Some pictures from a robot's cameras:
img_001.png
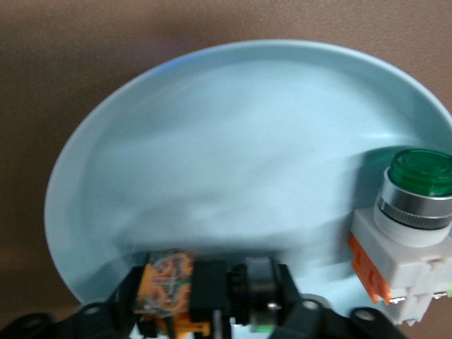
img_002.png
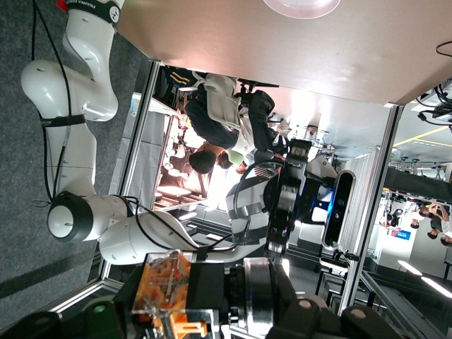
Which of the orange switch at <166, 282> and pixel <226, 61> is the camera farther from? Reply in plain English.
It's pixel <226, 61>.
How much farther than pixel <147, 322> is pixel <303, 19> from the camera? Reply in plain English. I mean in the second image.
64.0 cm more distance.
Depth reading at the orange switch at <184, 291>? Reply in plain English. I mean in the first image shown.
About 12.0 cm from the camera.
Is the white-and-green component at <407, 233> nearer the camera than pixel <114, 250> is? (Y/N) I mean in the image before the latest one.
Y
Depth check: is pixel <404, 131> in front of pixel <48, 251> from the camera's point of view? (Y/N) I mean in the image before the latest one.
Y
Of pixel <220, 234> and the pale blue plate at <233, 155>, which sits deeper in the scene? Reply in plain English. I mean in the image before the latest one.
I'd go with pixel <220, 234>.
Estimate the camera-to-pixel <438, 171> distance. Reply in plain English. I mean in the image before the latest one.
About 9.9 cm.
